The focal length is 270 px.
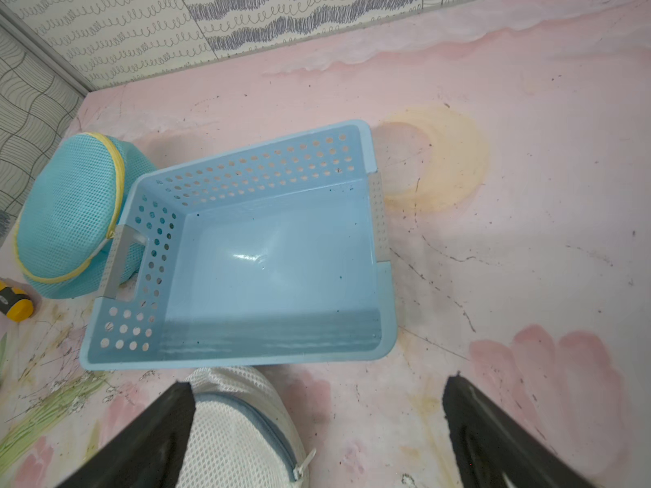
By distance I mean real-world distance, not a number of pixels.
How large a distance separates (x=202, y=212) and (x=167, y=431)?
0.353 meters

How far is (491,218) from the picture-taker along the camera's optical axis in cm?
28.8

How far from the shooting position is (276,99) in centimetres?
45.1

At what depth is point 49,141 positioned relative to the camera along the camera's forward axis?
61.5 cm

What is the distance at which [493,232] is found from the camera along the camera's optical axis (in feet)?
0.929

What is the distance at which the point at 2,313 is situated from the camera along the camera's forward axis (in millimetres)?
435

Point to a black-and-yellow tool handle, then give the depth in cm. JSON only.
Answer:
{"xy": [9, 301], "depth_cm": 40.7}

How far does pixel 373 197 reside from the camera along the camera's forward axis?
0.234 meters

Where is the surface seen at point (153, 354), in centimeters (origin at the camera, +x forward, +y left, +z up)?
(31.8, 20.4, -12.1)

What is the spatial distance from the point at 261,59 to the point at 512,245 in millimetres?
504

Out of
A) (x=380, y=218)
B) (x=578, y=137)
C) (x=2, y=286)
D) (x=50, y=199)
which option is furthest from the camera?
(x=2, y=286)

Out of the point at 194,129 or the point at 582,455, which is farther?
the point at 194,129

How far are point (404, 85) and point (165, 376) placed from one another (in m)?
0.470

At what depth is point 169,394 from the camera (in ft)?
0.265

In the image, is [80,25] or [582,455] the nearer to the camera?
[582,455]

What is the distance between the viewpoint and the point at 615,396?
21.6 centimetres

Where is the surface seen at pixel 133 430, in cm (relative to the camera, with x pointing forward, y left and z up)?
(6.8, 4.8, -4.4)

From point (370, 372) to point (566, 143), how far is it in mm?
303
